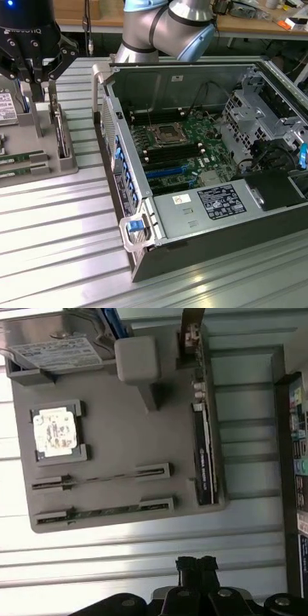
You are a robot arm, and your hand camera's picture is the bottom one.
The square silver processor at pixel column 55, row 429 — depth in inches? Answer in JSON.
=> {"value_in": 14.1}
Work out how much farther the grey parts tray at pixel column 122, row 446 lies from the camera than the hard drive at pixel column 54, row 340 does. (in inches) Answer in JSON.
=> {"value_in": 3.7}
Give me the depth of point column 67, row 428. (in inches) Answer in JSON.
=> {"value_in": 14.0}
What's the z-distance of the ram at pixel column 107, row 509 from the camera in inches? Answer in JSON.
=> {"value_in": 14.4}
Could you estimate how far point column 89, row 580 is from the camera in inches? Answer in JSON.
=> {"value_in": 14.9}
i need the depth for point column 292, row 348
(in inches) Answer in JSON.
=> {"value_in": 11.3}
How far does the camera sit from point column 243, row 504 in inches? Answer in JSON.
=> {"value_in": 14.3}
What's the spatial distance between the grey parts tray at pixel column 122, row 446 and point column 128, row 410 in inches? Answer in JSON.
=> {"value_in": 1.6}
